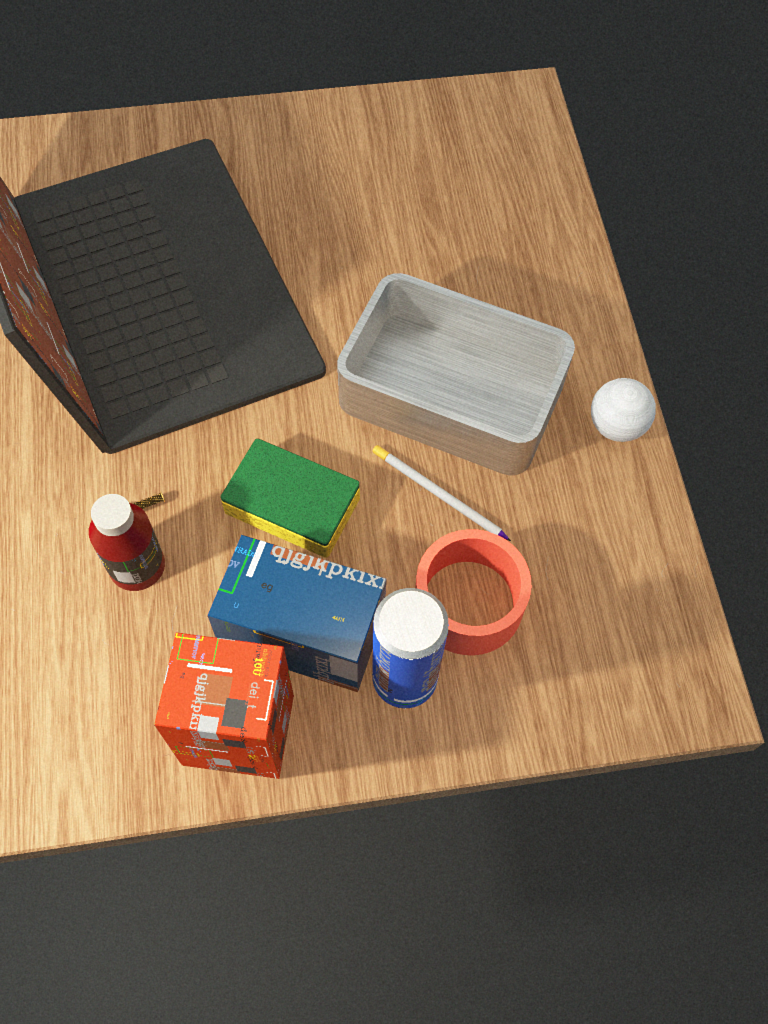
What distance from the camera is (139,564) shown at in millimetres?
848

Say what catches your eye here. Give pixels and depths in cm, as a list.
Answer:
- box (226, 705): 72.1 cm

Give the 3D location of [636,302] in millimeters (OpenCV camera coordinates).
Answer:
(512, -425, 2135)

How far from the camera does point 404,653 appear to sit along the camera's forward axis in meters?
0.73

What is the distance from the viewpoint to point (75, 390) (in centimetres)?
89.3

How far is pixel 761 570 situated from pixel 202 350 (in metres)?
1.25

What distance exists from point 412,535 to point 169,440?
0.781 feet

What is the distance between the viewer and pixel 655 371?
2.06 m

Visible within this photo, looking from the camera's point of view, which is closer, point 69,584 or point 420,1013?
point 69,584

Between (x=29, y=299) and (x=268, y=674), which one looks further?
(x=29, y=299)

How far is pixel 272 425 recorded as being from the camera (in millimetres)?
963

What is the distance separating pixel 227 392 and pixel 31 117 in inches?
16.64

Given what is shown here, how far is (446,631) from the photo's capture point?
0.74 meters

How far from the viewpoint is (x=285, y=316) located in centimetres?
100.2

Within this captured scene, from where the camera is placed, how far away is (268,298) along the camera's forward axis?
1.01m

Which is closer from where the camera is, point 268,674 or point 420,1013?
point 268,674

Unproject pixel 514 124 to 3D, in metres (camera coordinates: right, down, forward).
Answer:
(0.140, -0.417, 1.134)

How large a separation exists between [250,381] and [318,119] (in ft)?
1.14
